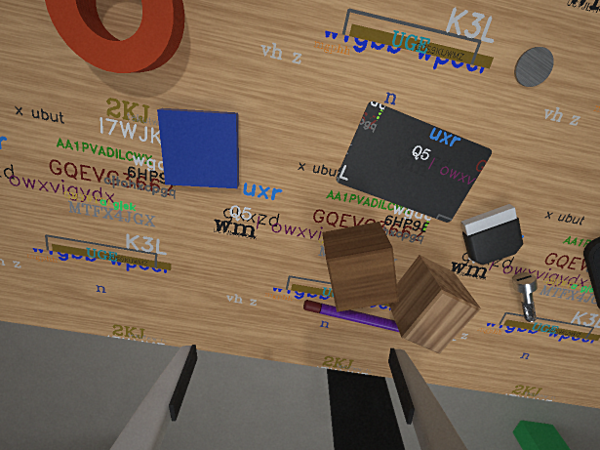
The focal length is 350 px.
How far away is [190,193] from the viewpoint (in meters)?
0.231

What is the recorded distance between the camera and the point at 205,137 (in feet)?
0.680

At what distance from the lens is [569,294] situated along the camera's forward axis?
266 mm

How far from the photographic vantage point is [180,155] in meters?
0.212

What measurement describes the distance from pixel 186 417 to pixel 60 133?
1.713m

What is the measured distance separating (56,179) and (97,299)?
0.312 feet

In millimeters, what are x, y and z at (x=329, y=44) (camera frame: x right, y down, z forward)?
(16, -101, 194)

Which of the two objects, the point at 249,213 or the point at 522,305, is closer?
the point at 249,213

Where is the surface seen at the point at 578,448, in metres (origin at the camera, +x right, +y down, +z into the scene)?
(1.360, 1.093, 1.707)

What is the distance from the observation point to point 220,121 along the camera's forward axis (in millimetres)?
204

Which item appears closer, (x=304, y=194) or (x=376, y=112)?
(x=376, y=112)

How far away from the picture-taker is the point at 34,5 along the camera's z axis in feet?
0.610

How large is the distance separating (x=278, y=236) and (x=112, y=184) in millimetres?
114

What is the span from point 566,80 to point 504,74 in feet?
0.121

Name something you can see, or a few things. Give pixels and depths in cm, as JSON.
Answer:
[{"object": "pen", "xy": [351, 315], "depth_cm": 26.4}, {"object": "block", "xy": [431, 305], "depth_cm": 21.4}, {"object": "coin", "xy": [534, 66], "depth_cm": 19.8}, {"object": "tile", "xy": [199, 147], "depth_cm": 21.0}, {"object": "card", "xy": [411, 162], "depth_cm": 22.2}, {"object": "cube", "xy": [360, 266], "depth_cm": 20.8}]

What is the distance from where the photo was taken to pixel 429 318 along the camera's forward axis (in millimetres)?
218

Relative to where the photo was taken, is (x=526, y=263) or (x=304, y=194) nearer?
(x=304, y=194)

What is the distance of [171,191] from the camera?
0.755ft
